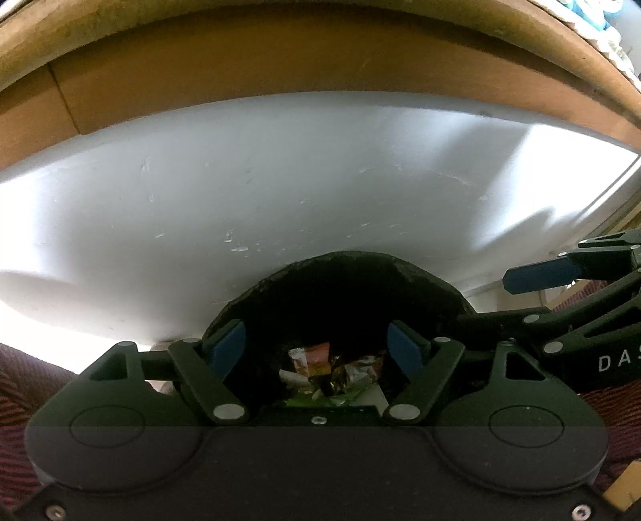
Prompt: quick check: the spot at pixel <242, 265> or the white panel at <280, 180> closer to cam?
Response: The white panel at <280, 180>

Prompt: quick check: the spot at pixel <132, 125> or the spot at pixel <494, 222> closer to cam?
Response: The spot at pixel <132, 125>

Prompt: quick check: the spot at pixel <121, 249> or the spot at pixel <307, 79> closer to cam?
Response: The spot at pixel <307, 79>

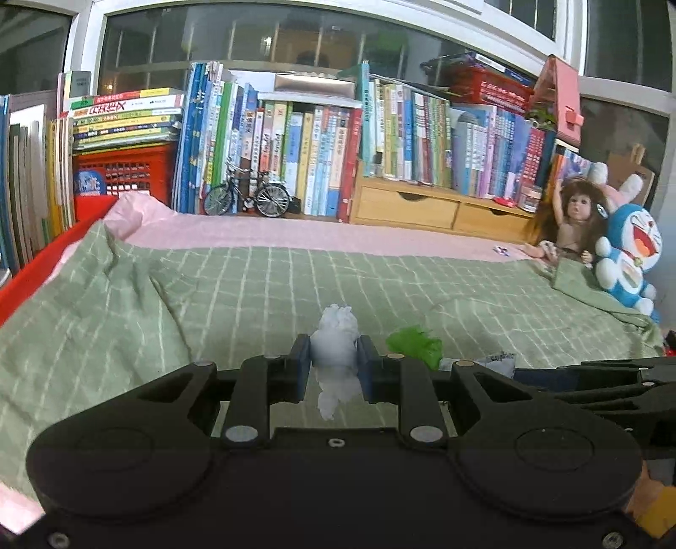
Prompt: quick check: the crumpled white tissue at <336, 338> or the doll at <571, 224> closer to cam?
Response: The crumpled white tissue

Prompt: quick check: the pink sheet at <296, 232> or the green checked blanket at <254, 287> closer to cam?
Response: The green checked blanket

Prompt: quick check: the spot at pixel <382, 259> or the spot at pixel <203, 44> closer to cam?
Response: The spot at pixel <382, 259>

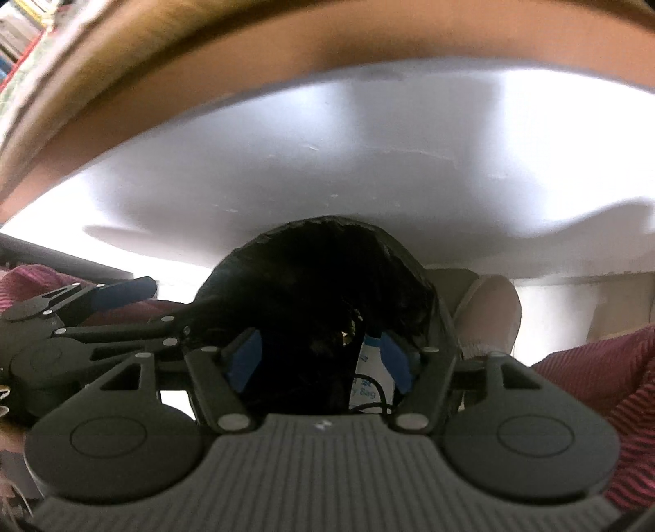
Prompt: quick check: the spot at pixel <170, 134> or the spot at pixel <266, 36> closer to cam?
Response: The spot at pixel <266, 36>

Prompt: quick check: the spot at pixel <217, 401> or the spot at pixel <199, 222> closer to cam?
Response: The spot at pixel <217, 401>

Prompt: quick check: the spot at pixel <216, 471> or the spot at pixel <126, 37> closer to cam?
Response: The spot at pixel <216, 471>

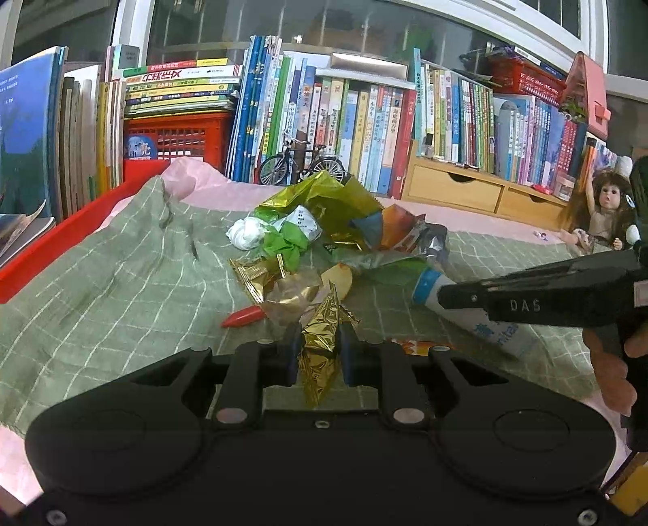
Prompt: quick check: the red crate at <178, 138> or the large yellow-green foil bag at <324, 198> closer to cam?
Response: The large yellow-green foil bag

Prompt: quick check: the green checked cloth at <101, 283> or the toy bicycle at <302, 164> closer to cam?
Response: The green checked cloth

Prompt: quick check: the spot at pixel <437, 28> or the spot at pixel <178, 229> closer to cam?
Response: The spot at pixel <178, 229>

